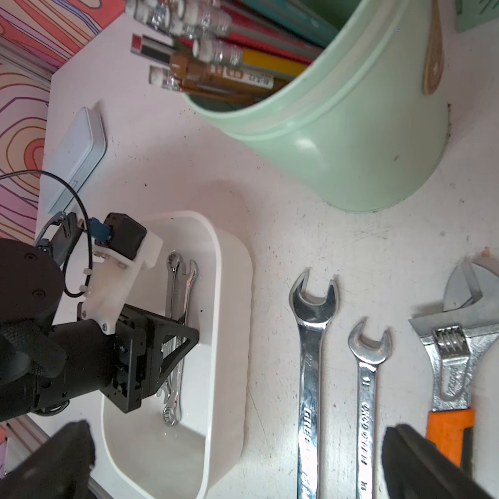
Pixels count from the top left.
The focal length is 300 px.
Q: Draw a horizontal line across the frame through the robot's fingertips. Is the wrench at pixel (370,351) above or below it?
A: The wrench at pixel (370,351) appears above the robot's fingertips in the frame.
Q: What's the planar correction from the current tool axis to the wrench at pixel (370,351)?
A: Aligning the claw with the wrench at pixel (370,351) in the tool frame takes 0.094m right and 0.066m down.
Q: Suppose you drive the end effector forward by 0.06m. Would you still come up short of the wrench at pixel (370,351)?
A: Yes.
